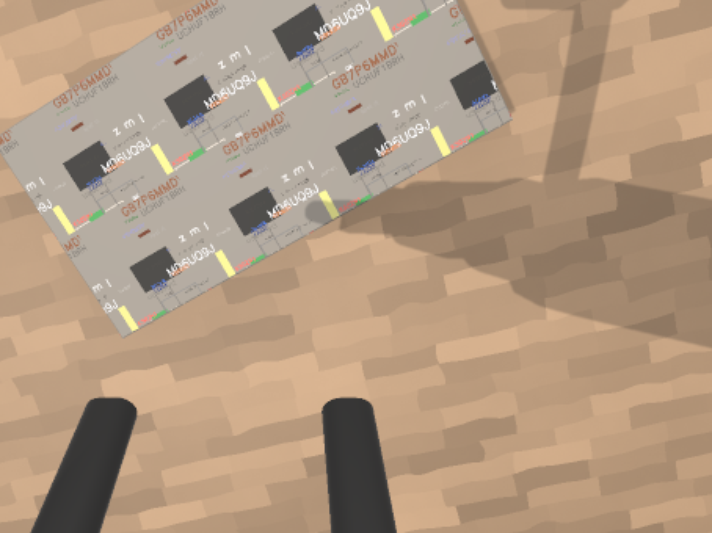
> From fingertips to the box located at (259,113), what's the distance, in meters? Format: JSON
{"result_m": 0.166}
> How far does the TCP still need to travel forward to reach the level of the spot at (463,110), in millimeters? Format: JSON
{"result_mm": 160}
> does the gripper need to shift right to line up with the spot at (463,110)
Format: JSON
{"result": true}
